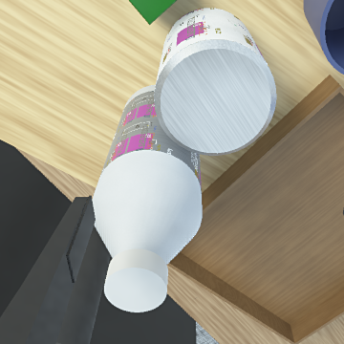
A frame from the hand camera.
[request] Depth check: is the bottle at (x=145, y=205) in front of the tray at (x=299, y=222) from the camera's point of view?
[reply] yes
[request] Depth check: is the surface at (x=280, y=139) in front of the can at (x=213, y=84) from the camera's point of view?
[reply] no
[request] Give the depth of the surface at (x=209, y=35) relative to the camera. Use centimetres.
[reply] 24.1 cm
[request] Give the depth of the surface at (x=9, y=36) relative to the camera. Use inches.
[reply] 13.4 in
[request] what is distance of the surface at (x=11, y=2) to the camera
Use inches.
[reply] 12.9 in
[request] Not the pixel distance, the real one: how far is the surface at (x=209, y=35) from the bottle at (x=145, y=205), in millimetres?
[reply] 106 mm
